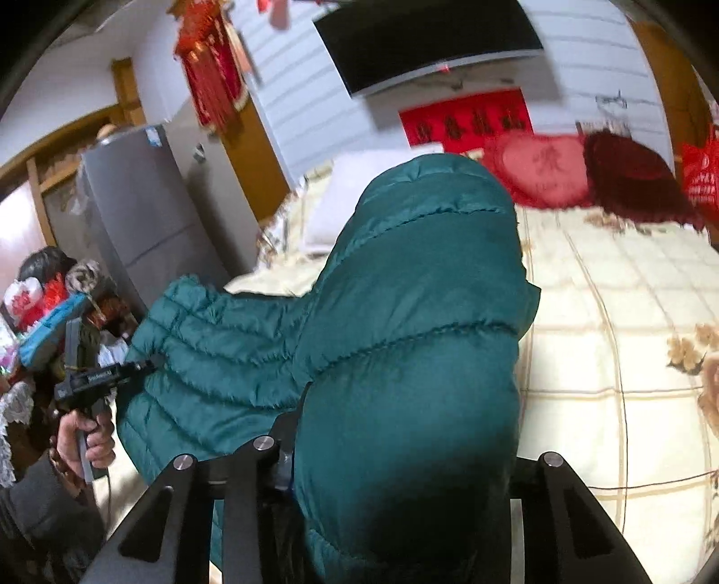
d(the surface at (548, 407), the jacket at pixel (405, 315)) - 214 mm
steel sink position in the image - not in view
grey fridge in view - true
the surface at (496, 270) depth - 77 mm
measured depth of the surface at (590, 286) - 292 mm
